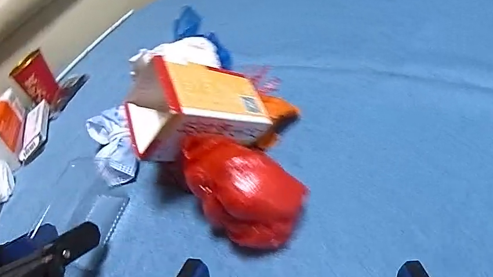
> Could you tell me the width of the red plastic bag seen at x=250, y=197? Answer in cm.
5.0 centimetres
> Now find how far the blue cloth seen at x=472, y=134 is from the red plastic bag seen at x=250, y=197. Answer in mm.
156 millimetres
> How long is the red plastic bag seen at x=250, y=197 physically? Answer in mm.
83 millimetres
